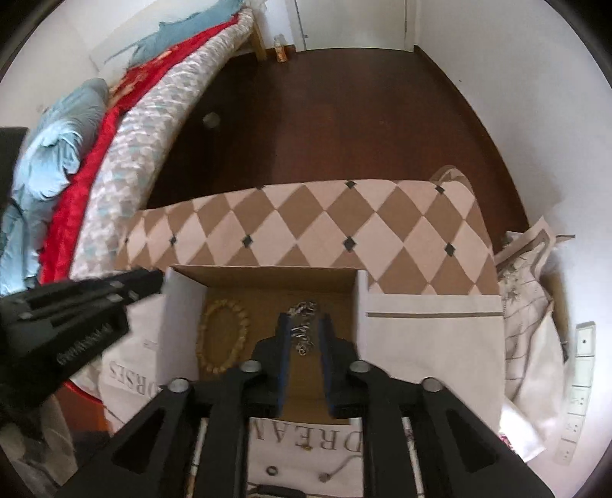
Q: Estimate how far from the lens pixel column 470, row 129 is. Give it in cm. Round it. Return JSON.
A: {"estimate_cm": 84}
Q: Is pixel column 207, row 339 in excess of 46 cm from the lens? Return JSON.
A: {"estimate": false}
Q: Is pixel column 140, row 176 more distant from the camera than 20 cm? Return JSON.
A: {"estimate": true}
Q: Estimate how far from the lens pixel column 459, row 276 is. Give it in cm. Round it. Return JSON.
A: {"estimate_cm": 23}
